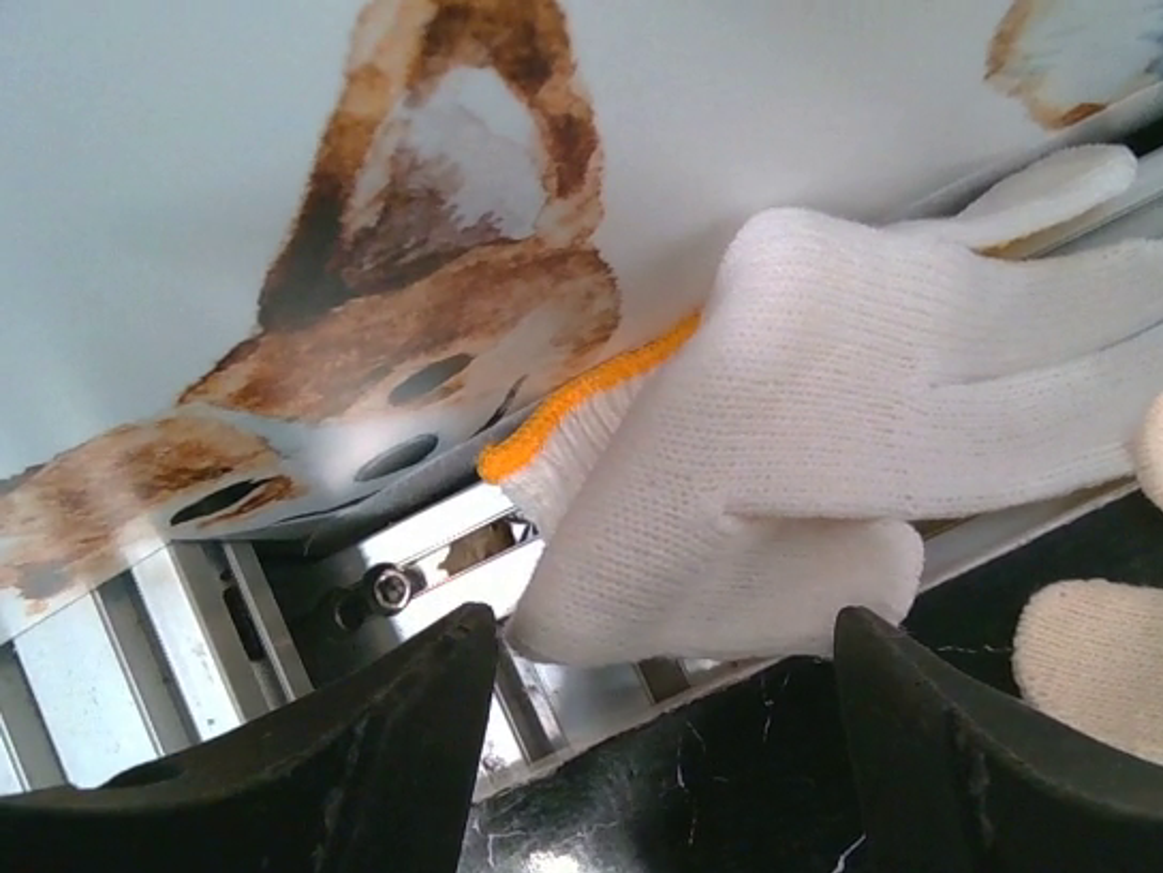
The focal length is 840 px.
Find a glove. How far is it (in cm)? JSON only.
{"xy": [871, 379], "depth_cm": 15.2}
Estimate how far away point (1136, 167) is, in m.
0.200
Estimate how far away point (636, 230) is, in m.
0.137
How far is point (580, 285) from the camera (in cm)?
14.8
